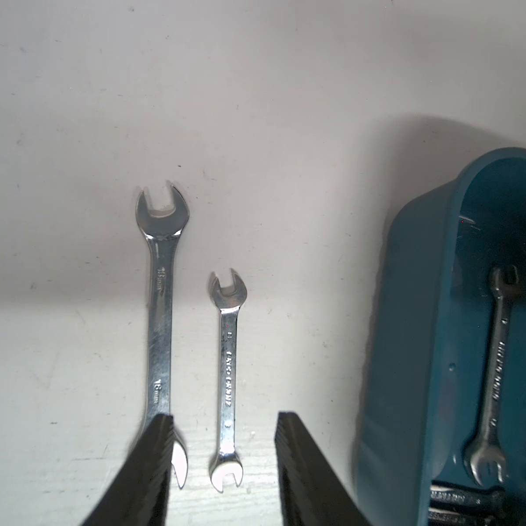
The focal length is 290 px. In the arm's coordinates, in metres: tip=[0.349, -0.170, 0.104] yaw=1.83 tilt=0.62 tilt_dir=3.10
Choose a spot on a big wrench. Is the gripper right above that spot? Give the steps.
Big wrench: pixel (481, 453)
Spot straight below the gripper: (197, 361)
Gap right in the image ≈ 0.204 m
Gap up in the image ≈ -0.067 m
Image right, in the arm's axes = (cos(yaw), sin(yaw)) = (cos(1.83), sin(1.83)) = (-0.256, 0.967)
Image up, in the arm's axes = (-sin(yaw), cos(yaw)) = (-0.967, -0.256)
Move = gap right × image right + gap up × image up = 0.204 × (-0.256, 0.967) + (-0.067) × (-0.967, -0.256) = (0.013, 0.214) m
Goal = tip + move = (0.349, -0.170) + (0.013, 0.214) = (0.362, 0.044) m
Distance to move = √(0.013² + 0.214²) = 0.214 m
Lined up (within 0.02 m)? 0.214 ≥ 0.02, so no
